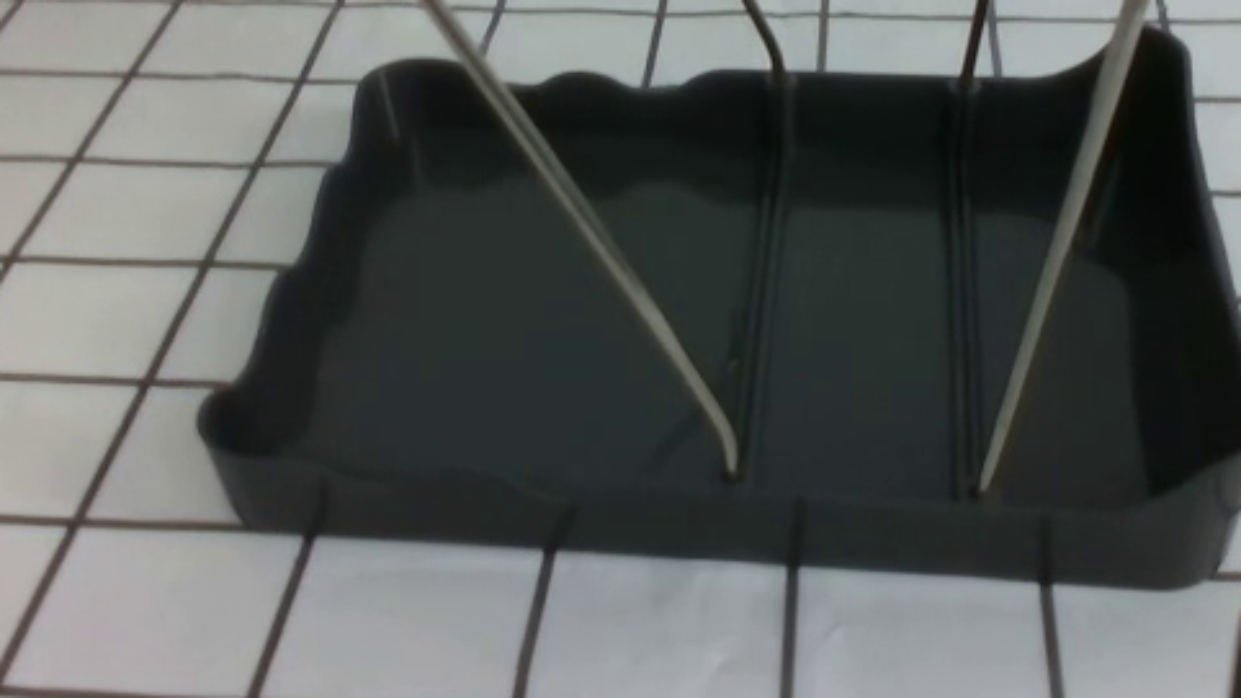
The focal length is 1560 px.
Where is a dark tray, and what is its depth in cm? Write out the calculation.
Position in the image: (835, 233)
Edge pixels: (305, 254), (1238, 315)
Size in pixels = √((1238 − 305)² + (315 − 254)²) = 935 px
Real size ≈ 21.9 cm
Distance = focal length × real size / size in pixels = 1560 × 21.9 / 935 = 36.5 cm
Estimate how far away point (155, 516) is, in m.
0.33
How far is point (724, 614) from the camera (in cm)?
30.9
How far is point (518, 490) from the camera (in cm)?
30.8
